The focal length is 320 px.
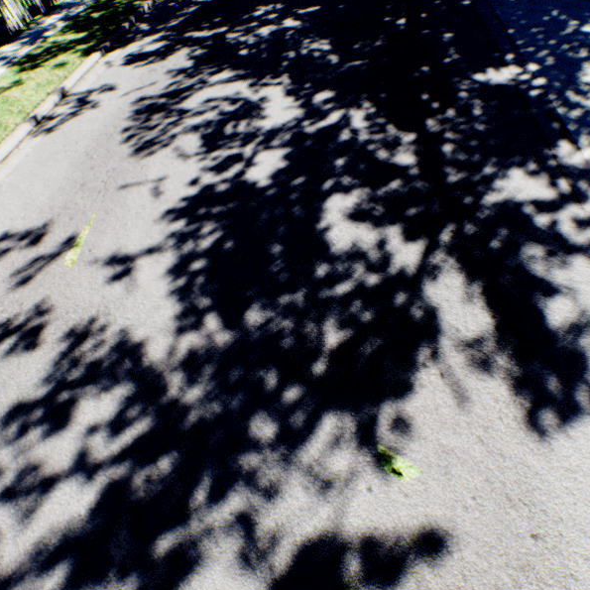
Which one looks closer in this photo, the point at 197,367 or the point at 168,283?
the point at 197,367

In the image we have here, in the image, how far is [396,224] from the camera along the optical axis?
3874mm

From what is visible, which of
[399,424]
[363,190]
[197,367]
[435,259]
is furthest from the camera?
[363,190]

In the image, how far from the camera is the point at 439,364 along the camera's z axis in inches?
115

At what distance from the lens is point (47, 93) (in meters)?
6.59

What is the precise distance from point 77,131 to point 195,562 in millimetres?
6927

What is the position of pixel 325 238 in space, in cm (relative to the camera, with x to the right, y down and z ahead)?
(38, -69, 386)

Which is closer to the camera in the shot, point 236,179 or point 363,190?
point 363,190

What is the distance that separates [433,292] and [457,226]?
1.02 m

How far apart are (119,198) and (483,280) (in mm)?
4918

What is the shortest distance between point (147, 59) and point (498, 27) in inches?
305

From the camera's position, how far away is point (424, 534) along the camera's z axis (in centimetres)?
229

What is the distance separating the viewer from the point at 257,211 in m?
4.23

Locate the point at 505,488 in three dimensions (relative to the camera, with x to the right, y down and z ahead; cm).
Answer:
(158, 145, 239)

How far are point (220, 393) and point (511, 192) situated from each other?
13.8 ft

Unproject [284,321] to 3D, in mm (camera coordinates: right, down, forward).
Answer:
(-112, 275, 3309)

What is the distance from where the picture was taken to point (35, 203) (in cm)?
479

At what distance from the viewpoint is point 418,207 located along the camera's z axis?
13.1 feet

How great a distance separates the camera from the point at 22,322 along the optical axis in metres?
3.61

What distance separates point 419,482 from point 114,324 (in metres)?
3.30

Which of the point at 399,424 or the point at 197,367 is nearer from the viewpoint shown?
the point at 399,424

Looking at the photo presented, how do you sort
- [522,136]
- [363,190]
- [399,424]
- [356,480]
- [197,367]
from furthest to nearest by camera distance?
1. [522,136]
2. [363,190]
3. [197,367]
4. [399,424]
5. [356,480]

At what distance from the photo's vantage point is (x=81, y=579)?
2.32 metres
